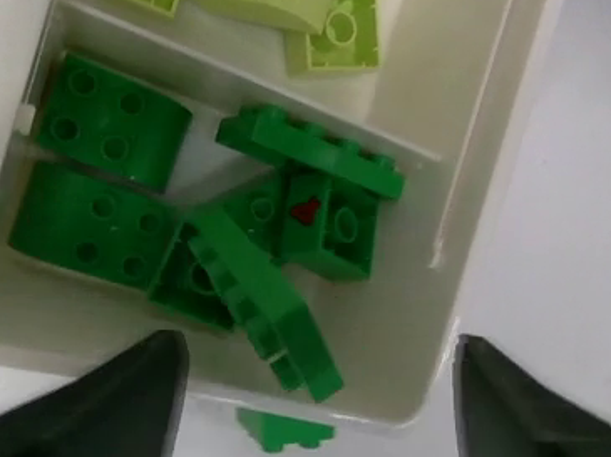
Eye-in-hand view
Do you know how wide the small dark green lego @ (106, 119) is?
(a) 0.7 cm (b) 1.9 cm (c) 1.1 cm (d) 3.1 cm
d
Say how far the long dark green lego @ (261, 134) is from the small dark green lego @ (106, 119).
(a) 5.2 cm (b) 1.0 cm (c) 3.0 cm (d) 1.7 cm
a
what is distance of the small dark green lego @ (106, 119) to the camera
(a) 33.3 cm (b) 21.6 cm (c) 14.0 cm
b
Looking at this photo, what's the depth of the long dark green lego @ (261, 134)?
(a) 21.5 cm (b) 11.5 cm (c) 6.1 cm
a
